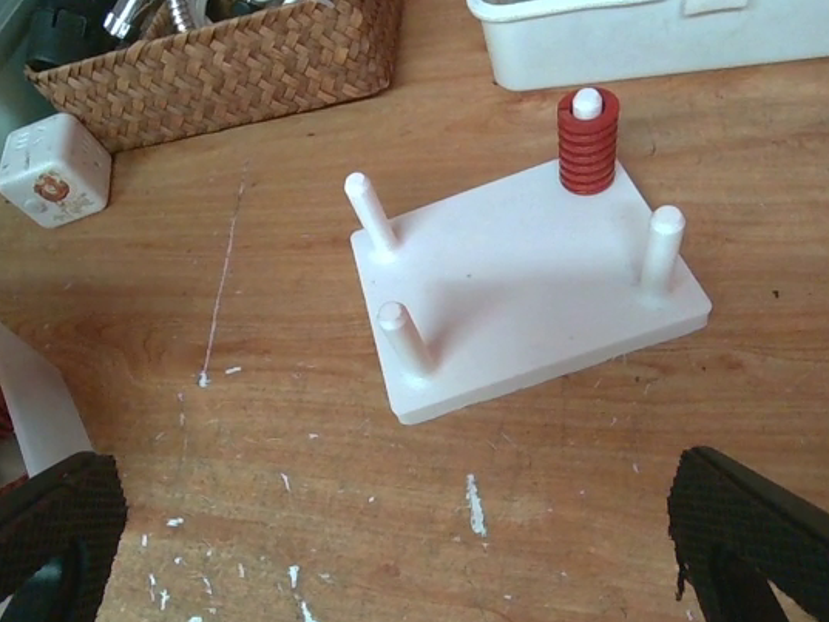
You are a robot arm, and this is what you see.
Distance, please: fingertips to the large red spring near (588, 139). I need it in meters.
About 0.244 meters.
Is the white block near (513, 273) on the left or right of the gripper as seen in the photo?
Right, judging by the image.
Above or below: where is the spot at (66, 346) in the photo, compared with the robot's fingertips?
The spot at (66, 346) appears above the robot's fingertips in the photo.
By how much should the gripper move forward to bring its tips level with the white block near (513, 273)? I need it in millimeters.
212 millimeters along the approach axis.
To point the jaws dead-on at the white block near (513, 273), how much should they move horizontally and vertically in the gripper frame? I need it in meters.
It's 0.060 meters to the right and 0.071 meters down in the gripper's frame.
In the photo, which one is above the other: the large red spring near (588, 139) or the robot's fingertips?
The large red spring near (588, 139) appears above the robot's fingertips in the photo.
